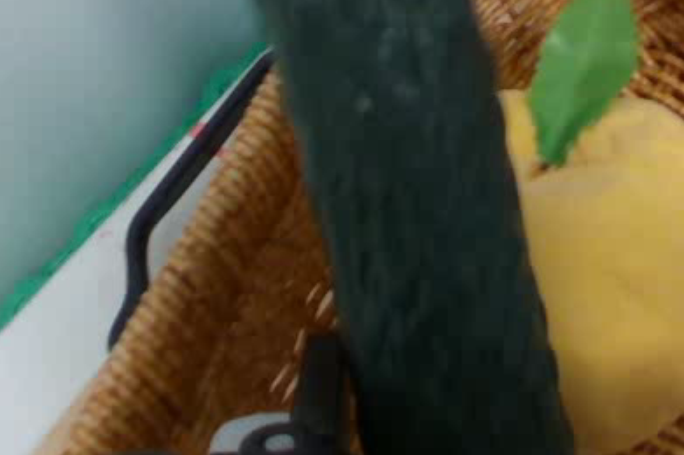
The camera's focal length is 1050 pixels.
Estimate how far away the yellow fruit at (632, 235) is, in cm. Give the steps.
Actual size ~ 6.3 cm
Opposite edges: (607, 113), (671, 420)
Apparent size = sqrt((671 - 607)**2 + (420 - 113)**2) = 314 px
Depth = focal length * actual size / apparent size = 1050 * 6.3 / 314 = 21.1 cm
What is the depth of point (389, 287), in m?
0.156
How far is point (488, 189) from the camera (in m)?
0.152
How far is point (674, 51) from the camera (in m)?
0.294
